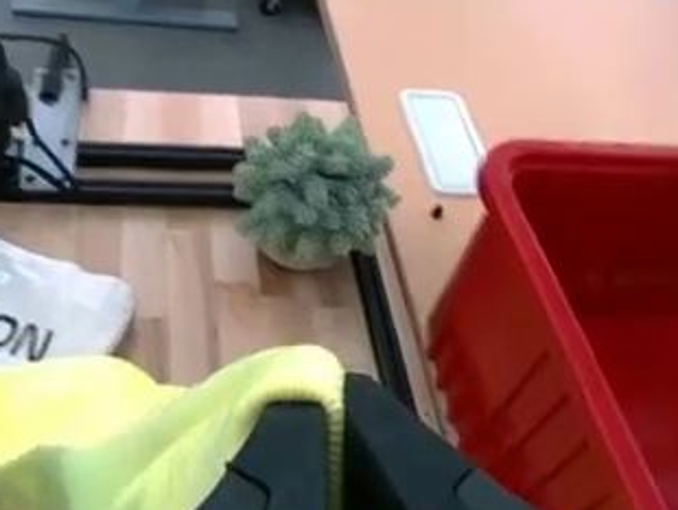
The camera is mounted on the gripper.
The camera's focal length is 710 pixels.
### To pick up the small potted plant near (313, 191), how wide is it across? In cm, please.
About 12.6 centimeters

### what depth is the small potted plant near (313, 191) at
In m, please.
About 0.596 meters

